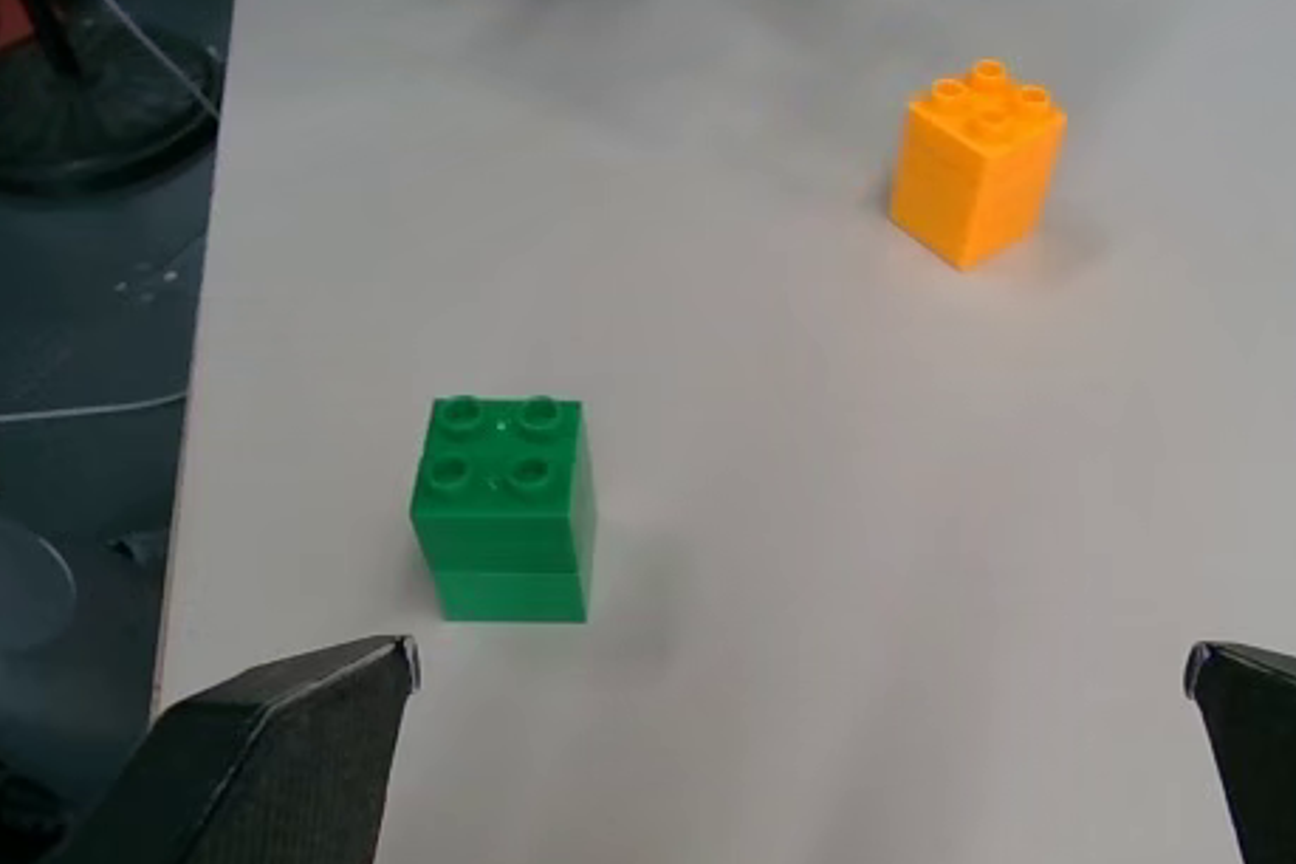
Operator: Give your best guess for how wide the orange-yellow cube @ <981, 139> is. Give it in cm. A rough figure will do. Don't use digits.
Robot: four centimetres
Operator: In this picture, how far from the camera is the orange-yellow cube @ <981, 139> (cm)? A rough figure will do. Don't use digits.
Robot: twenty-eight centimetres
